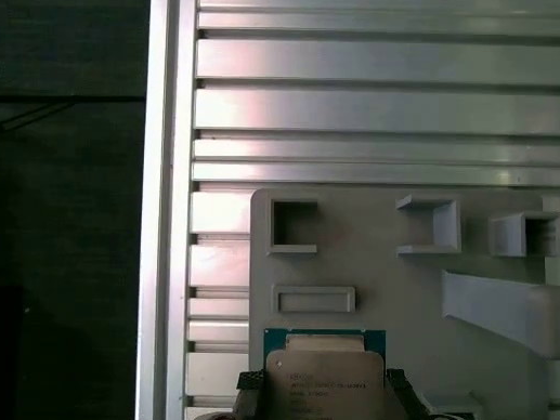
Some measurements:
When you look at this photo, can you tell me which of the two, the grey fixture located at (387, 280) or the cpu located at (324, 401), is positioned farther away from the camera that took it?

the grey fixture

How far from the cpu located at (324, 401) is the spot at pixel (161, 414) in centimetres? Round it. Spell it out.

twenty-one centimetres

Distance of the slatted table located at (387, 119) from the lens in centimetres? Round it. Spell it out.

thirty-three centimetres

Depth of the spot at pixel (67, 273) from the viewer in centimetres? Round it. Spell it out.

one hundred seventeen centimetres

